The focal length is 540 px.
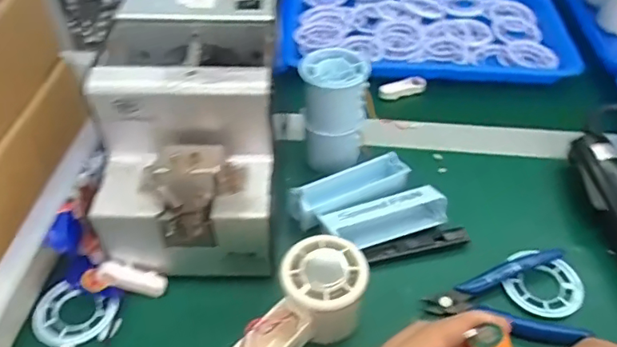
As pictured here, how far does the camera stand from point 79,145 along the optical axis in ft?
1.307

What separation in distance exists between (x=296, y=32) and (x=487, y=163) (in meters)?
0.289

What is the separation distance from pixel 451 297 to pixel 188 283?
20.3 centimetres

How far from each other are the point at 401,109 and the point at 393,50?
0.253 ft

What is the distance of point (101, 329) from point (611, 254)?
398 millimetres

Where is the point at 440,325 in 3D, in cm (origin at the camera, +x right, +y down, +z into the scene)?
(7.8, 9.0, 31.7)

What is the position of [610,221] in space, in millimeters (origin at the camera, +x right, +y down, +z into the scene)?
(244, 38, 433)

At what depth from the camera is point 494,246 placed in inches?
19.76

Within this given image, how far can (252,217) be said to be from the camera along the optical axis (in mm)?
368

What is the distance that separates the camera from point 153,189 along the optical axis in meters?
0.372

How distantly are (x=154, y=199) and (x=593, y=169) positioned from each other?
367 millimetres

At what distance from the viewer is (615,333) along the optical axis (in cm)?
41.8

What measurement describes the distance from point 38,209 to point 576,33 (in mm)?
622

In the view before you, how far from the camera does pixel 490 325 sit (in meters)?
0.312

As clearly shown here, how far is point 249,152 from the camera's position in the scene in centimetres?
39.7

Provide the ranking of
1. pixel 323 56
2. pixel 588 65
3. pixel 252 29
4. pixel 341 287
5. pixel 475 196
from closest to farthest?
1. pixel 341 287
2. pixel 252 29
3. pixel 323 56
4. pixel 475 196
5. pixel 588 65

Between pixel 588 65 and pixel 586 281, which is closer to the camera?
pixel 586 281

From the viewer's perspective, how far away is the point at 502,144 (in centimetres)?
54.4

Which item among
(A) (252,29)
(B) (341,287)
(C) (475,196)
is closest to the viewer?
(B) (341,287)

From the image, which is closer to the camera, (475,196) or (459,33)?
(475,196)

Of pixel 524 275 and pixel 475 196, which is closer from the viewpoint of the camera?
pixel 524 275

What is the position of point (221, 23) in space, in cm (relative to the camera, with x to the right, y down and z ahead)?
(-6.8, -11.8, 42.1)

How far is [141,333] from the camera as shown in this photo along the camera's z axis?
39.6 centimetres
